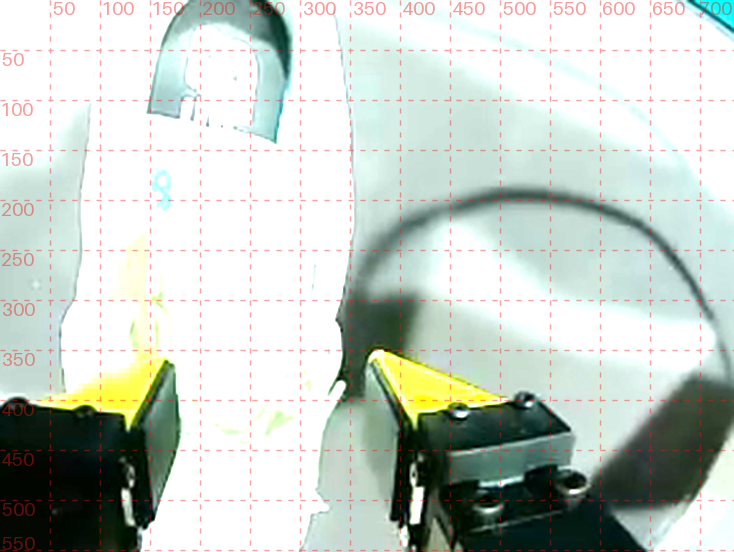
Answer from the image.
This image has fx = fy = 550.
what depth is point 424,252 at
282 millimeters.

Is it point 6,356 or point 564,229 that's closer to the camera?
Point 6,356.

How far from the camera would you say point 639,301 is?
337 millimeters.

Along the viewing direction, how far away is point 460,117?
290 millimeters.

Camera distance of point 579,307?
318 millimeters.

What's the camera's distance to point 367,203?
272 millimeters.

